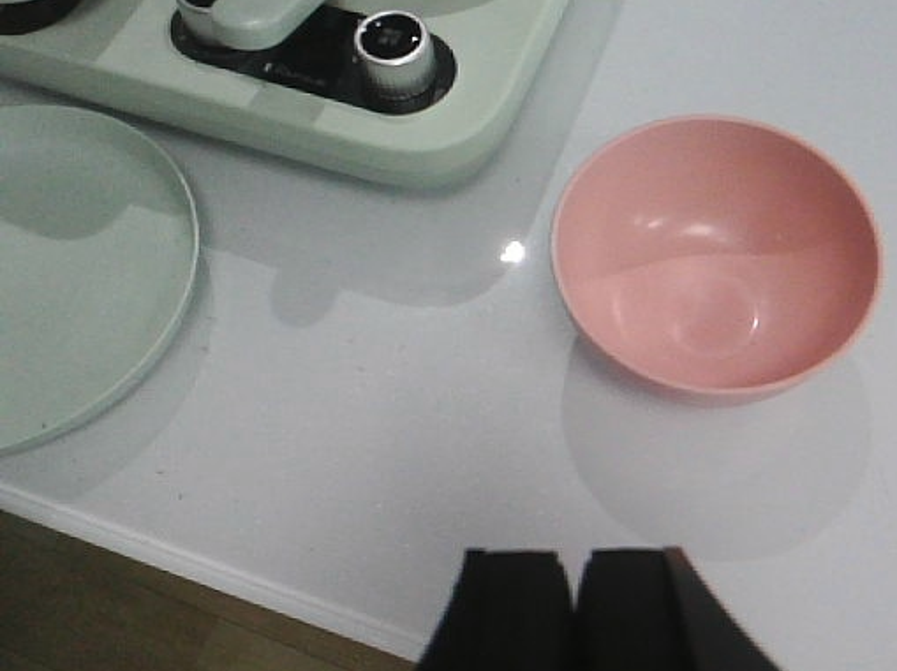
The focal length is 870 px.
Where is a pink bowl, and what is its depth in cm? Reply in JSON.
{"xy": [718, 254], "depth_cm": 40.2}
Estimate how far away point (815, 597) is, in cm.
35.3
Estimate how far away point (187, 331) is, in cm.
39.8
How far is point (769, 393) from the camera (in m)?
0.338
